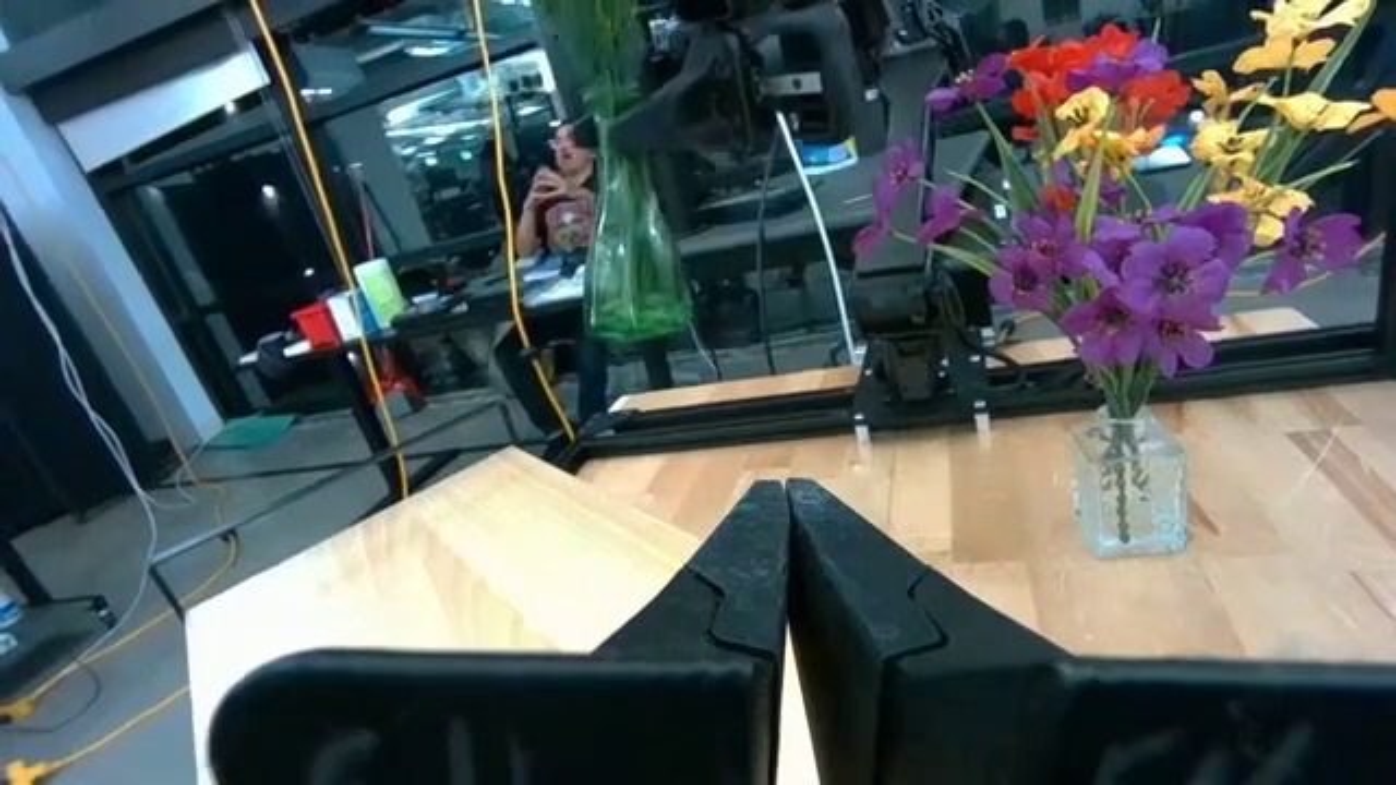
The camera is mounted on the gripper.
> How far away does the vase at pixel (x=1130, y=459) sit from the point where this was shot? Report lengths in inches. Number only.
16.9
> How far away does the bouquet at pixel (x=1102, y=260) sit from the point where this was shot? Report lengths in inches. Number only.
12.9
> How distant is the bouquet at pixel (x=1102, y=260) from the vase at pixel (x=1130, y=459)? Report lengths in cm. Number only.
16.1
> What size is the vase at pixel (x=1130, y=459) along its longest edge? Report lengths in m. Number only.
0.087
